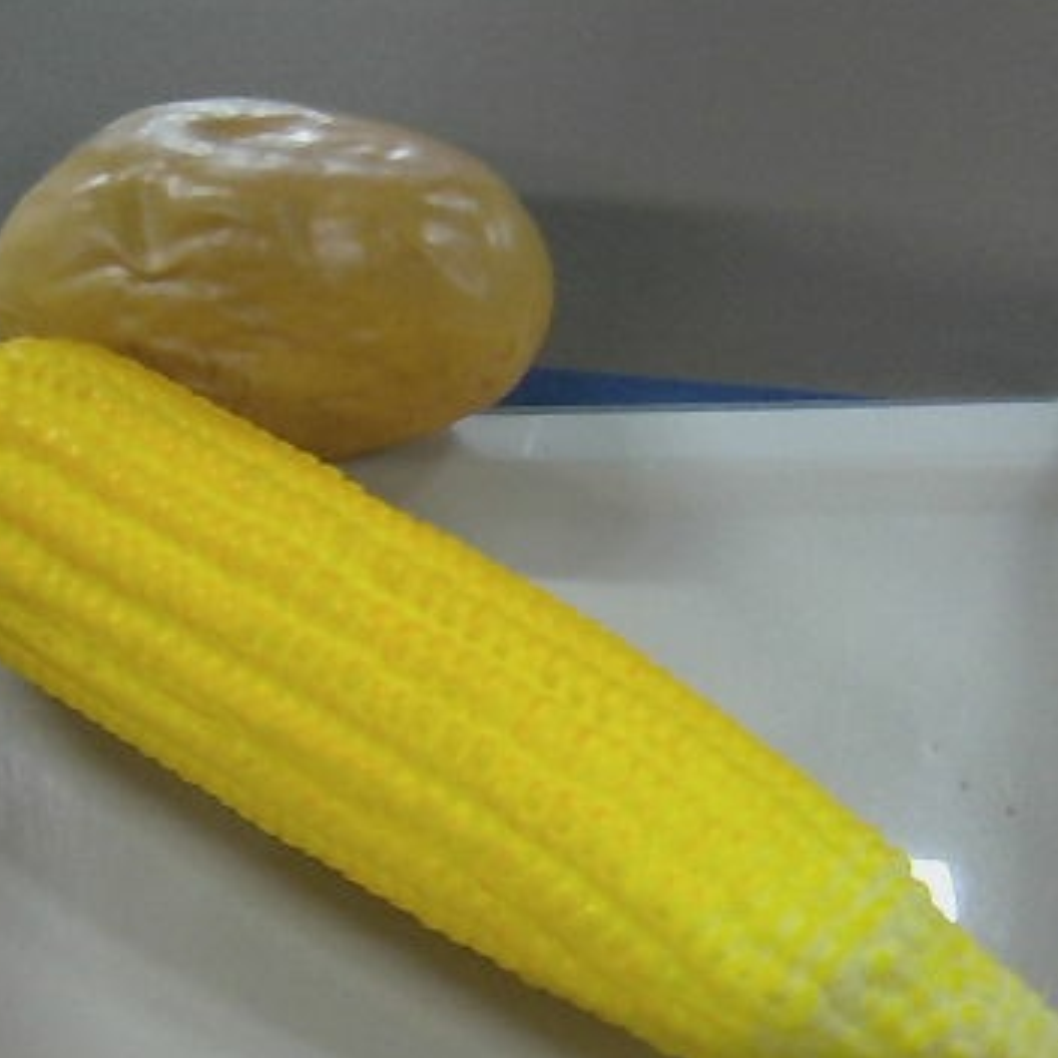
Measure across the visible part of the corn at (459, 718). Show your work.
Physical span ≈ 4.6 cm
Opposite edges: (361, 886), (536, 588)
Span in the image = √((536 − 361)² + (886 − 588)²) = 346 px
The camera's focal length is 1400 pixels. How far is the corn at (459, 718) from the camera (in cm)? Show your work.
Distance from the camera = focal length × physical span / span in the image = 1400 × 4.6 / 346 = 18.6 cm
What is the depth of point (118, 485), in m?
0.196
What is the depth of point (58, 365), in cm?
20.7
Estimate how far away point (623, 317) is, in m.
0.279
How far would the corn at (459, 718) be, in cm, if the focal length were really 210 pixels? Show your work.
Distance from the camera = focal length × physical span / span in the image = 210 × 4.6 / 346 = 2.8 cm
